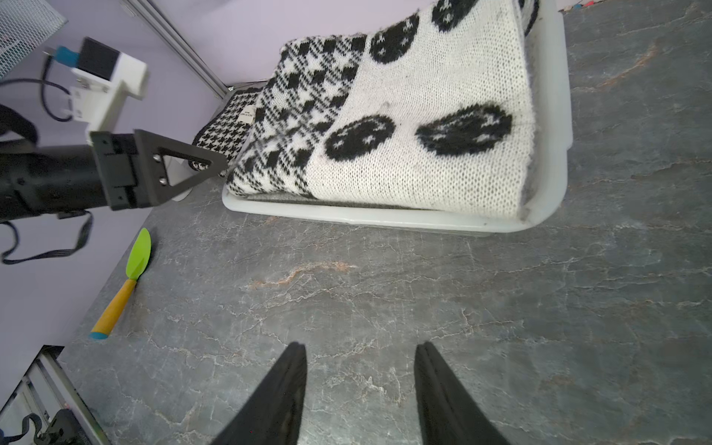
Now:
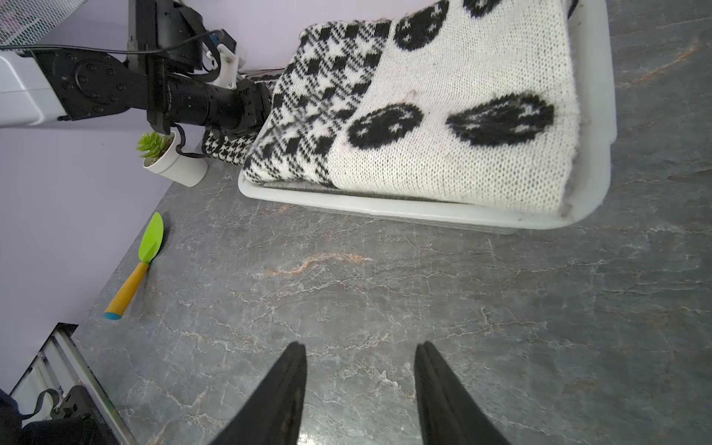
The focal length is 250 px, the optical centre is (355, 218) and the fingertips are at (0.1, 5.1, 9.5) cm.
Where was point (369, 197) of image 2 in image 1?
[348, 207]
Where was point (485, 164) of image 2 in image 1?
[449, 173]
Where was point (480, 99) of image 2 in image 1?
[449, 110]
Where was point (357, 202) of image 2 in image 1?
[336, 212]
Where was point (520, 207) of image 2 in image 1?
[483, 212]
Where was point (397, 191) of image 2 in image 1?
[373, 200]
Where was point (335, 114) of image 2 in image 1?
[313, 127]
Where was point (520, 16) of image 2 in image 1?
[481, 31]
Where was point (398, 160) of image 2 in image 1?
[371, 171]
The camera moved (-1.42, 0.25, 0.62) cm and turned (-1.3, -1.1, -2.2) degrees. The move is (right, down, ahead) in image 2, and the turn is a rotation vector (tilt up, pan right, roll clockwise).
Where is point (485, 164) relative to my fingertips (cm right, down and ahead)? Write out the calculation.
Same point in image 1: (449, 173)
Lens distortion: small
With the camera's turn undone = (449, 173) rotated by (1.3, 1.1, 2.2) degrees = (457, 171)
Shift in x = 457 - 485 = -28 px
Pixels from centre = 457 - 355 = 102 px
Depth = (focal length * move right - pixels from centre * move ahead) / shift = (250 * (-1.42) - 102 * 0.62) / (-28) = (-355 - 63.24) / (-28) = -418.24 / (-28) = 14.9 cm
Right of the camera ~ 7.7 cm
Down from the camera ~ -3.0 cm
Offset = (right, down, depth) - fingertips = (7.7, -3.0, 14.9) - (0.1, 5.1, 9.5) = (7.6, -8.1, 5.4) cm
Would closing now pinch that exact spot? no
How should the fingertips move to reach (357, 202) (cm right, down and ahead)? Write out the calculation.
Same point in image 1: (336, 212)
Lens distortion: small
With the camera's turn undone = (336, 212) rotated by (1.3, 1.1, 2.2) degrees = (341, 206)
Shift in x = 341 - 357 = -16 px
Pixels from centre = 341 - 355 = -14 px
Depth = (focal length * move right - pixels from centre * move ahead) / shift = (250 * (-1.42) - (-14) * 0.62) / (-16) = (-355 - (-8.68)) / (-16) = -346.32 / (-16) = 21.6 cm
Right of the camera = (x - centre x) * depth / focal length = (357 - 355) * 21.6 / 250 = 0.2 cm
Down from the camera = (y - centre y) * depth / focal length = (202 - 218) * 21.6 / 250 = -1.4 cm
Offset = (right, down, depth) - fingertips = (0.2, -1.4, 21.6) - (0.1, 5.1, 9.5) = (0.1, -6.5, 12.1) cm
Would closing now pinch that exact spot? no
